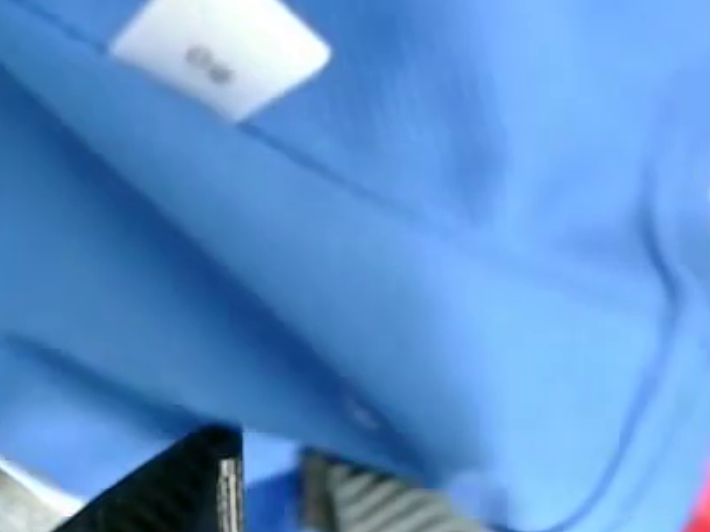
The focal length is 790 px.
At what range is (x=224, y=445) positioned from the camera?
0.119 m

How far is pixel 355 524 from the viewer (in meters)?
0.097

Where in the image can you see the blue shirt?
(424, 164)

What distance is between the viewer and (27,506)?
15.8cm

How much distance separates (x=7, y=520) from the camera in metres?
0.159

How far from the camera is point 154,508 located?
100 millimetres

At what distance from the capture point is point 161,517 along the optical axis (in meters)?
0.099
